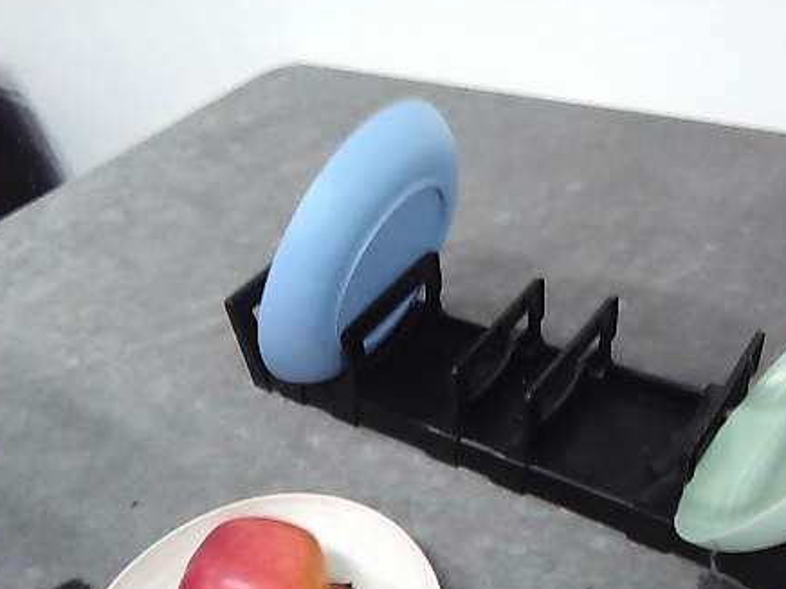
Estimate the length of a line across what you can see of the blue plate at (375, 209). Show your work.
True span ≈ 18.2 cm
Edge pixels: (262, 356), (446, 127)
Span in pixels = √((446 - 262)² + (356 - 127)²) = 294 px
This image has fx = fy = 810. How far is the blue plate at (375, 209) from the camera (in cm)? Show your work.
Depth = focal length · true span / span in pixels = 810 · 18.2 / 294 = 50.1 cm
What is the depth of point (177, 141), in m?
0.967
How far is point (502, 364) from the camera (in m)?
0.543
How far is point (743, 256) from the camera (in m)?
0.625
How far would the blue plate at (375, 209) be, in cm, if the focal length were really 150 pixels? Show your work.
Depth = focal length · true span / span in pixels = 150 · 18.2 / 294 = 9.3 cm
